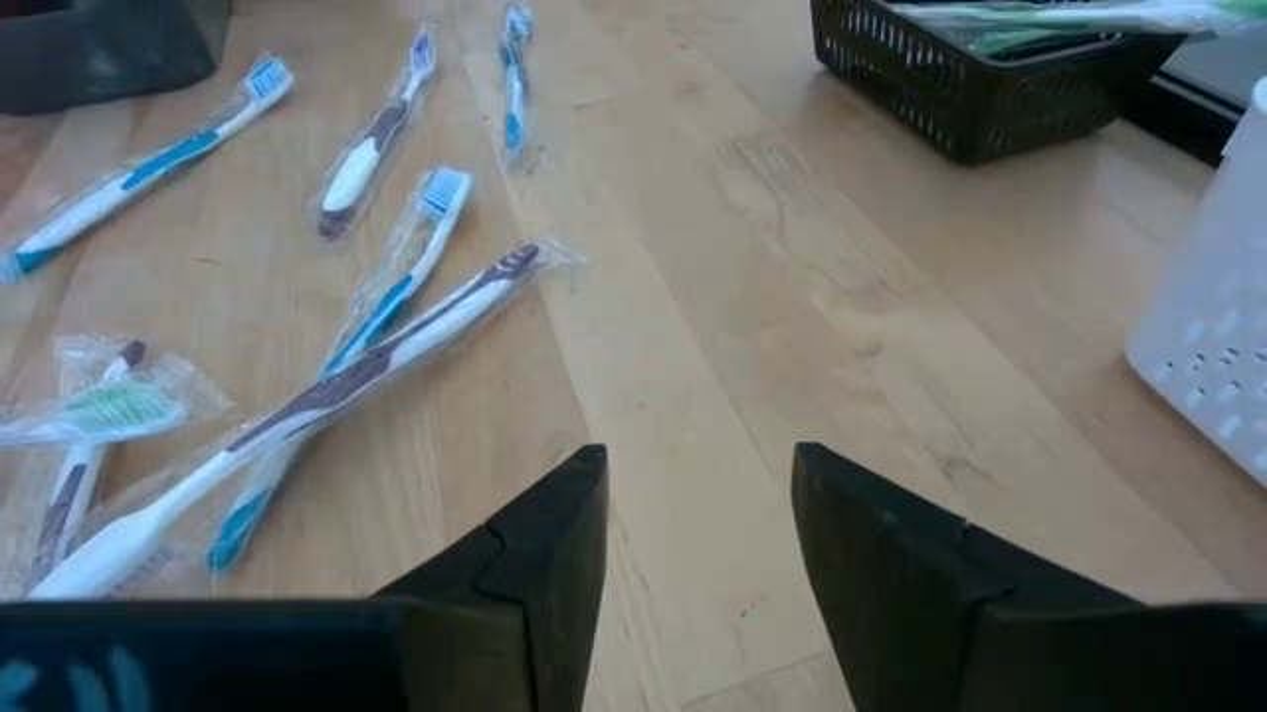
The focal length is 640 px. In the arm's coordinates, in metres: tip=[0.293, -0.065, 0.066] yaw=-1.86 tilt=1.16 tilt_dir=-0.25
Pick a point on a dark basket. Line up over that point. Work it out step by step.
Dark basket: pixel (992, 109)
Going straight down, the gripper lands at: (702, 634)
Gap right in the picture ≈ 0.131 m
Gap up in the picture ≈ 0.191 m
Picture right, in the arm's axes = (cos(yaw), sin(yaw)) = (cos(-1.86), sin(-1.86)) = (-0.285, -0.958)
Picture up, in the arm's axes = (-sin(yaw), cos(yaw)) = (0.958, -0.285)
Move = gap right · picture right + gap up · picture up = 0.131 · (-0.285, -0.958) + 0.191 · (0.958, -0.285) = (0.146, -0.180) m
New position = tip + move = (0.293, -0.065) + (0.146, -0.180) = (0.439, -0.245) m
Length of the move = √(0.146² + (-0.180)²) = 0.232 m
Lined up before moving (within 0.02 m)? 0.232 ≥ 0.02, so no
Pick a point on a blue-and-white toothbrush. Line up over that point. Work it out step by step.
Blue-and-white toothbrush: pixel (266, 86)
Going straight down, the gripper lands at: (702, 634)
Gap right in the picture ≈ -0.231 m
Gap up in the picture ≈ 0.307 m
Picture right, in the arm's axes = (cos(yaw), sin(yaw)) = (cos(-1.86), sin(-1.86)) = (-0.285, -0.958)
Picture up, in the arm's axes = (-sin(yaw), cos(yaw)) = (0.958, -0.285)
Move = gap right · picture right + gap up · picture up = -0.231 · (-0.285, -0.958) + 0.307 · (0.958, -0.285) = (0.360, 0.134) m
New position = tip + move = (0.293, -0.065) + (0.360, 0.134) = (0.653, 0.069) m
Length of the move = √(0.360² + 0.134²) = 0.384 m
Lined up before moving (within 0.02 m)? 0.384 ≥ 0.02, so no
